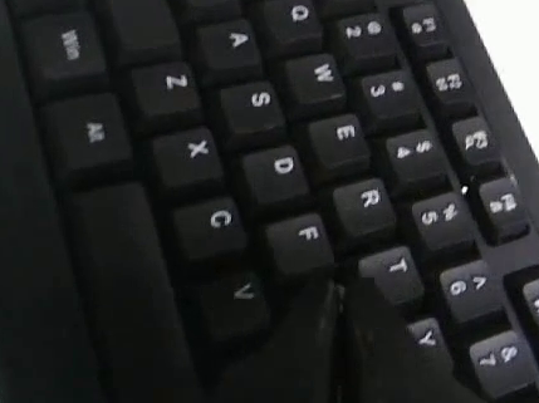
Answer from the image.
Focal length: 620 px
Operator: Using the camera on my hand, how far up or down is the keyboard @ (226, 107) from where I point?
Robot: up: 3.6 cm
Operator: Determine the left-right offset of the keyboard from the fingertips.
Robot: left: 2.8 cm
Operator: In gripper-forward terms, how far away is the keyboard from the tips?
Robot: approximately 5.4 cm
